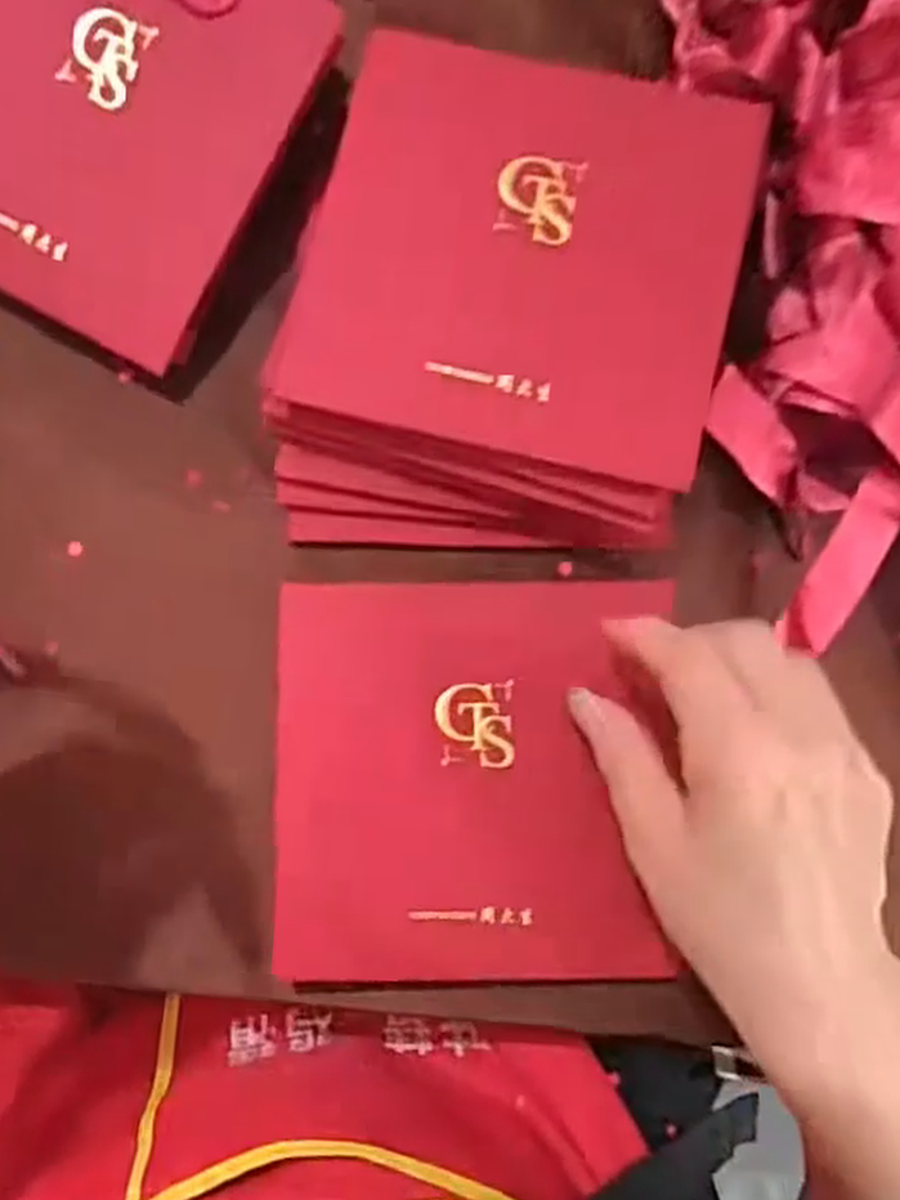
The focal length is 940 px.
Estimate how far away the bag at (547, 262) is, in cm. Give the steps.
Edge pixels: (316, 211), (731, 303)
Actual span ≈ 14.3 cm
Apparent span = √((731 − 316)² + (303 − 211)²) = 425 px
Depth = focal length × actual span ÷ apparent span = 940 × 14.3 ÷ 425 = 31.6 cm
